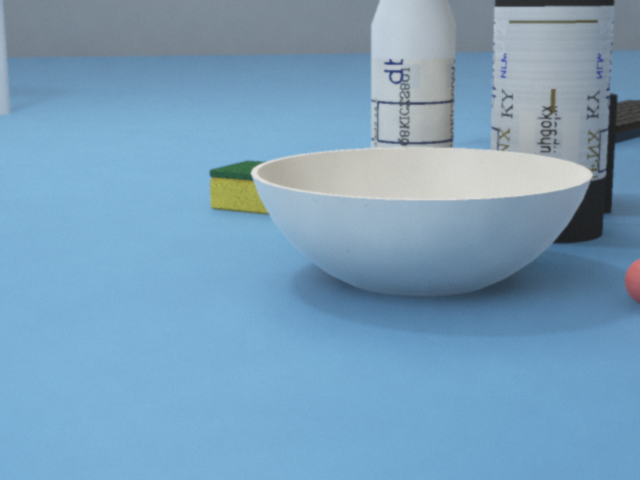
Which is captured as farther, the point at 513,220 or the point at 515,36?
the point at 515,36

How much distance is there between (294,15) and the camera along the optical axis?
3290mm

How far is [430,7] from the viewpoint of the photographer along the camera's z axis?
2.405 ft

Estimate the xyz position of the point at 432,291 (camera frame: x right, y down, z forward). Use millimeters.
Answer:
(59, 27, 555)

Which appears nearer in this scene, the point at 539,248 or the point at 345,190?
the point at 539,248

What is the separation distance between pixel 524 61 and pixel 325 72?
69.94 inches

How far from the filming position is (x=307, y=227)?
1.771 ft

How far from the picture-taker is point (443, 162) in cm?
67.8

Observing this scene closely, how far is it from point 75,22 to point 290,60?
74.8cm

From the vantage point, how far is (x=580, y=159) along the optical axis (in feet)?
2.22

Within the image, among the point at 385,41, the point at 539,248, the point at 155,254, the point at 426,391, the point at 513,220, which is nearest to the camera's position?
the point at 426,391

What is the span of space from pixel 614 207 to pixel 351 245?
1.140ft

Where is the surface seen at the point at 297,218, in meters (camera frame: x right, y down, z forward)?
(-0.011, -0.011, 0.542)

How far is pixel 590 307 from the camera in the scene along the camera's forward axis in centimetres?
54.3

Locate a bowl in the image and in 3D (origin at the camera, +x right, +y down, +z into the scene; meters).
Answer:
(421,229), at (0.049, -0.005, 0.511)

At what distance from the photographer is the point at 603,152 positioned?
691mm

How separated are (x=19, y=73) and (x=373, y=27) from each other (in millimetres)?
1891

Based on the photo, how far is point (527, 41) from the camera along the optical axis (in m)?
0.67
